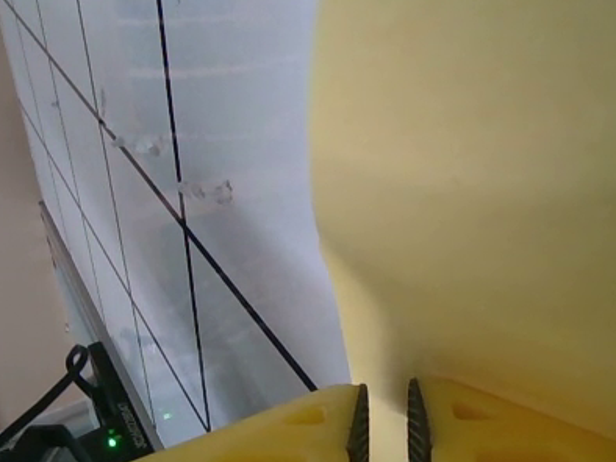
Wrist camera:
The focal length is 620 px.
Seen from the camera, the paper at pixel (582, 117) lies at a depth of 6 centimeters.
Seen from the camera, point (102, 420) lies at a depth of 46 centimeters.
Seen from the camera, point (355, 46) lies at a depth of 8 centimeters.
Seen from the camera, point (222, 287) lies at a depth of 19 centimeters.
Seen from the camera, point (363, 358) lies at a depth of 10 centimeters.
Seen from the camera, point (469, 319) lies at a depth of 8 centimeters.
